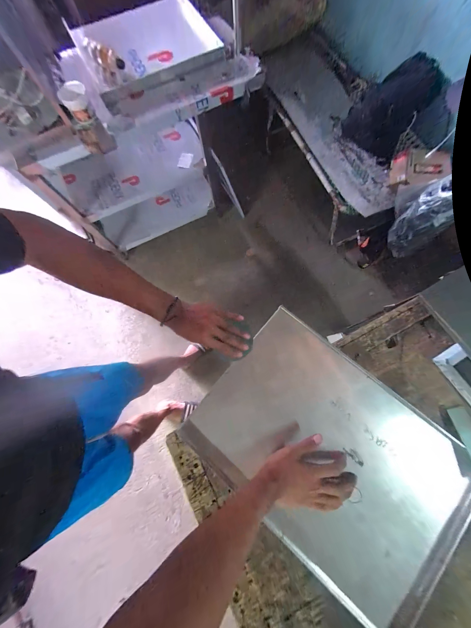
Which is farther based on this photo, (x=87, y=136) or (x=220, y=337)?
(x=87, y=136)

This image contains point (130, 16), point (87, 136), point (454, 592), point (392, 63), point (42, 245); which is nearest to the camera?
point (42, 245)

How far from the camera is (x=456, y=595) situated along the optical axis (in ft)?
1.236

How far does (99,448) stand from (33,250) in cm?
44.6

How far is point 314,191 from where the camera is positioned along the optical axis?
1.381 metres

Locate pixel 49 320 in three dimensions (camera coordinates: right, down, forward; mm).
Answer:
(-1219, 41, 1414)

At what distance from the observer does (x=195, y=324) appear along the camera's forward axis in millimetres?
427

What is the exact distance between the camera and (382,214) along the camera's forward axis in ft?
4.273

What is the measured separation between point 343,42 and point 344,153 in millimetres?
624

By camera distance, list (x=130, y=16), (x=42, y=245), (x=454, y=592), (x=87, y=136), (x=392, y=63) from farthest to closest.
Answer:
1. (x=392, y=63)
2. (x=130, y=16)
3. (x=87, y=136)
4. (x=454, y=592)
5. (x=42, y=245)

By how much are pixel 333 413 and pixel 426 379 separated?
21.3 cm

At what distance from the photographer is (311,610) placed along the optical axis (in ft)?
1.220

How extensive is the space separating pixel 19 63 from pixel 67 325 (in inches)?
48.61

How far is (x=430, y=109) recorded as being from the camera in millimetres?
1092

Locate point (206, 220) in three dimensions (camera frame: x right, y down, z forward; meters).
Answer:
(-0.195, -0.628, 1.451)

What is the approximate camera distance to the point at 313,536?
0.413 metres

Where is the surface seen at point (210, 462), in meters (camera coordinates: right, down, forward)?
(-0.050, 0.298, 0.434)

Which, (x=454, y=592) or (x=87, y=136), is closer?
(x=454, y=592)

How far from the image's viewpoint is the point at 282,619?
0.369m

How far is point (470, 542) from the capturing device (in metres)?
0.397

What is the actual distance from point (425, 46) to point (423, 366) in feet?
5.422

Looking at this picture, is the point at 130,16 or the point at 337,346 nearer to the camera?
the point at 337,346

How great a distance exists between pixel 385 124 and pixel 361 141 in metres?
0.129
